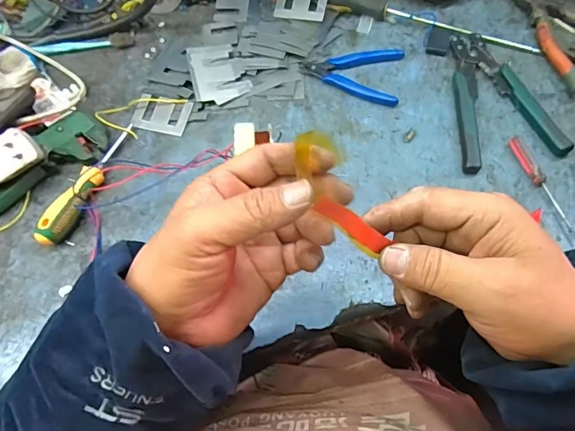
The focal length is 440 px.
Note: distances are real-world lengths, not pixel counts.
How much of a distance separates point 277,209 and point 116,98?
1.324 ft

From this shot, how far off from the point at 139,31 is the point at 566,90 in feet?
1.773

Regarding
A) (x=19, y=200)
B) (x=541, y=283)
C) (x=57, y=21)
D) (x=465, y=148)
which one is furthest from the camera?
(x=57, y=21)

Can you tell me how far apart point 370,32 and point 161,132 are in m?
0.289

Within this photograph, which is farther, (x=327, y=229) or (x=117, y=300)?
(x=327, y=229)

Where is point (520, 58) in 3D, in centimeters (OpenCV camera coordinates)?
(28.0, -18.9, 50.1)

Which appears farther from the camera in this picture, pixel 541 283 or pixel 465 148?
pixel 465 148

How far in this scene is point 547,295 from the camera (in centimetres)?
21.7

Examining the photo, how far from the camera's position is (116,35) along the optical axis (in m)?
0.590

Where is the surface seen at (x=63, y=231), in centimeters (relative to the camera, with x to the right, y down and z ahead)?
(-22.0, 1.5, 45.7)

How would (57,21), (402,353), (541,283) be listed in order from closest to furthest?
(541,283) → (402,353) → (57,21)

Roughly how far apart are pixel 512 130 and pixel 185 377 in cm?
41.5

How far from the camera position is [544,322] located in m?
0.216

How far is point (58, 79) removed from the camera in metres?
0.567

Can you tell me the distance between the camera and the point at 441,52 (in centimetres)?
51.5

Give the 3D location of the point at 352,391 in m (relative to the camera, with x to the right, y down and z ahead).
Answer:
(0.053, 0.139, 0.352)

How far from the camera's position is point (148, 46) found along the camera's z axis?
1.925ft

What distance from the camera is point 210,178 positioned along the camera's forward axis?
10.89 inches

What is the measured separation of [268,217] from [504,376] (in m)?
0.160

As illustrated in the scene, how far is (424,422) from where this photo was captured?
0.308m

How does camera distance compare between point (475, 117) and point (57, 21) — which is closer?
point (475, 117)

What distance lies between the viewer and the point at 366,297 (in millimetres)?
403

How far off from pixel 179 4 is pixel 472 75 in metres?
0.400
